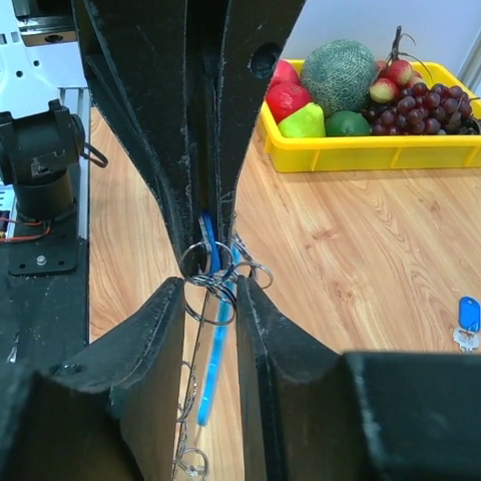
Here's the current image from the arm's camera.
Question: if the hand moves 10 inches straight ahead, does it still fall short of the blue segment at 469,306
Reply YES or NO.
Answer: NO.

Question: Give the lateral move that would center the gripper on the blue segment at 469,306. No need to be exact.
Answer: Right by 29 centimeters.

